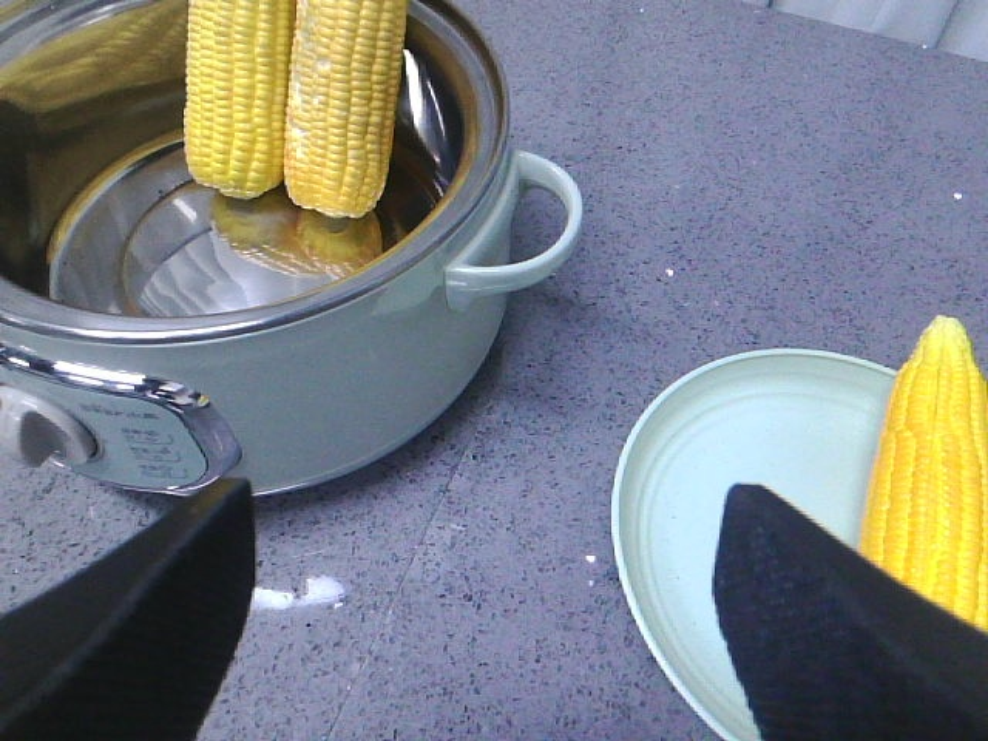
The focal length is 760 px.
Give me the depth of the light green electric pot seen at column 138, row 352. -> 0.243m
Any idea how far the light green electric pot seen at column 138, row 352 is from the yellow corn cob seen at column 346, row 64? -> 0.160m
